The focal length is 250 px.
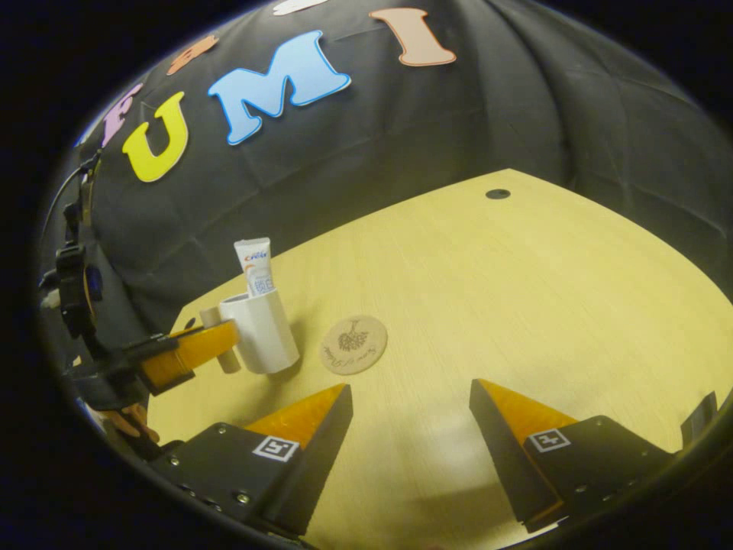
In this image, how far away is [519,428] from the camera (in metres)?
0.072

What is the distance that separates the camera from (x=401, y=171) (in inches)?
22.46

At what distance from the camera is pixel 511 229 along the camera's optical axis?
13.84 inches

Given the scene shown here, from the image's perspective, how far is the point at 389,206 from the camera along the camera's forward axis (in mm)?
623

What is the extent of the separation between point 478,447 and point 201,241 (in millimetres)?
827

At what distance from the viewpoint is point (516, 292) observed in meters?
0.254

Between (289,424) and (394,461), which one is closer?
(289,424)

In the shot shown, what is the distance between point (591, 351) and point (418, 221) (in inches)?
16.32

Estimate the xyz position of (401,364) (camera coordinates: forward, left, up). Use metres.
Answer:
(0.247, -0.035, -0.110)

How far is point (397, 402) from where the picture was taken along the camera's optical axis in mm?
212

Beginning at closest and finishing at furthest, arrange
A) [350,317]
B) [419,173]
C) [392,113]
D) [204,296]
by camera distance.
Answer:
[350,317] → [392,113] → [419,173] → [204,296]

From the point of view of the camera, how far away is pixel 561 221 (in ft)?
1.028

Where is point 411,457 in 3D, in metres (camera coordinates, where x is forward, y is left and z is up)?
(0.158, -0.032, -0.185)

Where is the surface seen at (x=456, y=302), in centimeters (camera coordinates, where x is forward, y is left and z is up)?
(28.5, -11.0, -3.8)

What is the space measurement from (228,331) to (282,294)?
0.851ft

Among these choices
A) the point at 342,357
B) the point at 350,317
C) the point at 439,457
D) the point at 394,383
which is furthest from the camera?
the point at 350,317

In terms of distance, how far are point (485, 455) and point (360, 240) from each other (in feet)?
1.570

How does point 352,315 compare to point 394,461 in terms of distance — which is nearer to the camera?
point 394,461

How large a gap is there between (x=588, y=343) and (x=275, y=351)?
0.340m

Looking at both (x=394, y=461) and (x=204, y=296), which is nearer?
(x=394, y=461)

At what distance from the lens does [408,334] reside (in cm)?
27.6

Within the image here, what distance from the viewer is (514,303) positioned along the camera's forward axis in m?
0.244

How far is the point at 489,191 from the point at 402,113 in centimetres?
30.8
